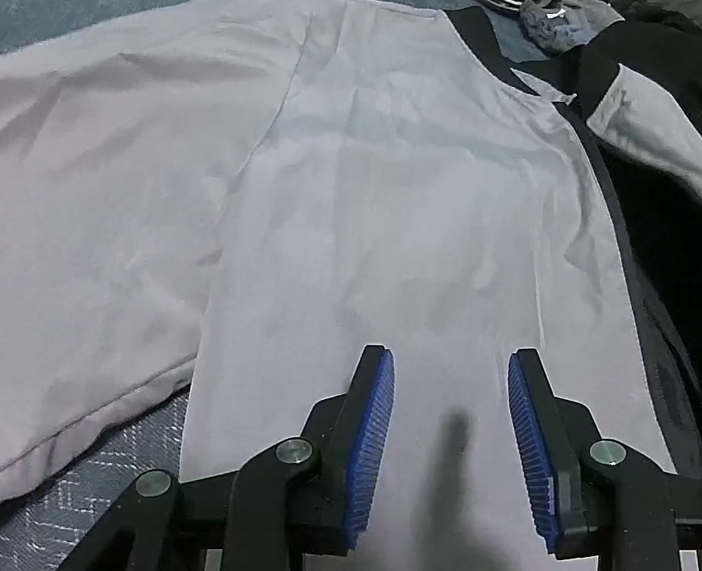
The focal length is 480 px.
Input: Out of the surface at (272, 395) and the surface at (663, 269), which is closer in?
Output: surface at (272, 395)
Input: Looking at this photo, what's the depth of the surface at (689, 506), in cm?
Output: 6
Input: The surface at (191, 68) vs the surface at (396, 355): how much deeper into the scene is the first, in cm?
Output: 4
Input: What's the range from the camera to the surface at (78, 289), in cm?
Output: 14
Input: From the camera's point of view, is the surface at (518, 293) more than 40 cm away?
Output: No
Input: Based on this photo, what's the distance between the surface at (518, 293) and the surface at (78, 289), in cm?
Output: 17
